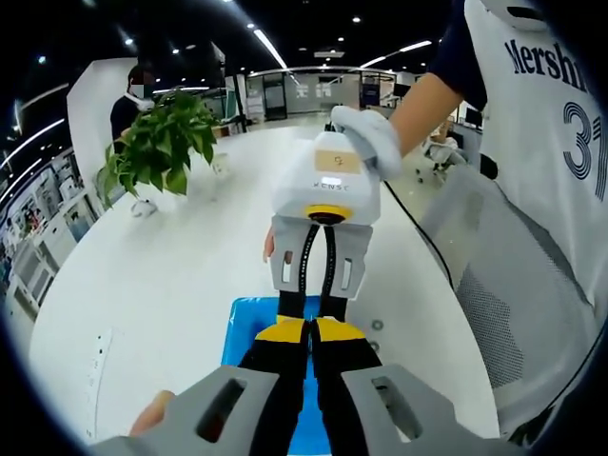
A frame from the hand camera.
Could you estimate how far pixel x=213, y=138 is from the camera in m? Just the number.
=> 0.50
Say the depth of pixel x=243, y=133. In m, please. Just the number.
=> 1.49
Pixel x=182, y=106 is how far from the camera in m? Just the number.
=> 0.38
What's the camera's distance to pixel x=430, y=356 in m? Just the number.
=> 0.17
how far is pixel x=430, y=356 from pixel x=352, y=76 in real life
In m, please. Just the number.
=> 6.44
